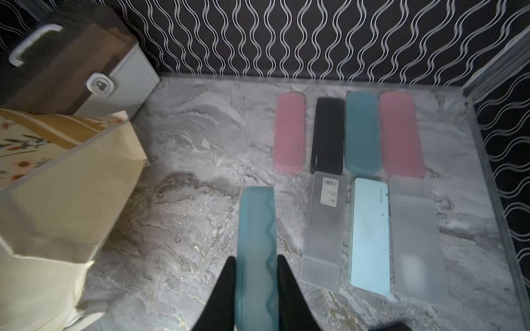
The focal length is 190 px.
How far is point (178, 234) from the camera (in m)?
0.433
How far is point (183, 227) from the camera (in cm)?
43.7
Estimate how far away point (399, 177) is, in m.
0.416
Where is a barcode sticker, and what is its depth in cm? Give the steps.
Pixel: (330, 192)
Opposite edges: (327, 205), (331, 178)
Apparent size = √((331 - 327)² + (205 - 178)²) = 27 px
Physical size ≈ 5.7 cm
Distance = focal length × physical size / apparent size = 190 × 5.7 / 27 = 40.1 cm
